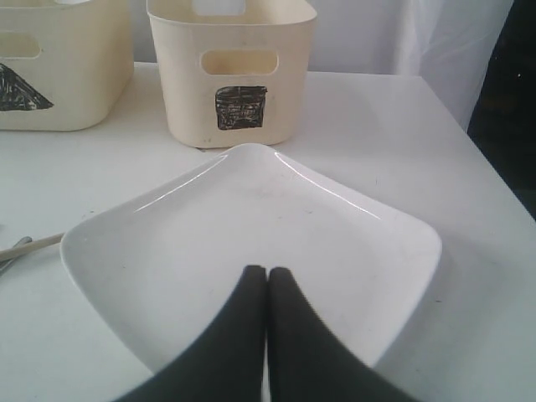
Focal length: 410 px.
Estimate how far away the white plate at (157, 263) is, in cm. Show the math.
Real size: about 31.2 cm
Edges: (64, 261), (440, 251)
Apparent size = sqrt((440 - 64)^2 + (261 - 251)^2) = 376 px
Distance from the camera = focal length * real size / apparent size = 410 * 31.2 / 376 = 34.0 cm
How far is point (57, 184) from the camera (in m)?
0.436
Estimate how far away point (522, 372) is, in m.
0.285
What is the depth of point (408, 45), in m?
0.808
